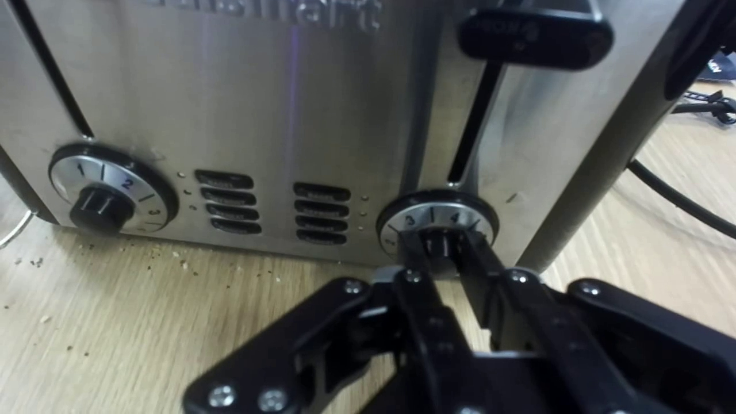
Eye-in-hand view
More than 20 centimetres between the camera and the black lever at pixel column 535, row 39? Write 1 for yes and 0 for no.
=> 0
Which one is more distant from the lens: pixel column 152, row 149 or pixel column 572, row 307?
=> pixel column 152, row 149
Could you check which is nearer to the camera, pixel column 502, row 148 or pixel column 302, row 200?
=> pixel column 502, row 148
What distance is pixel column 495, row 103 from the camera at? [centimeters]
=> 12.7
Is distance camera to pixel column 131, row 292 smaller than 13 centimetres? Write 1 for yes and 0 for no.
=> 0
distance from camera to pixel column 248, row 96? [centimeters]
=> 13.7
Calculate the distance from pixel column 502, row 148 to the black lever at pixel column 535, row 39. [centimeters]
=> 5.5
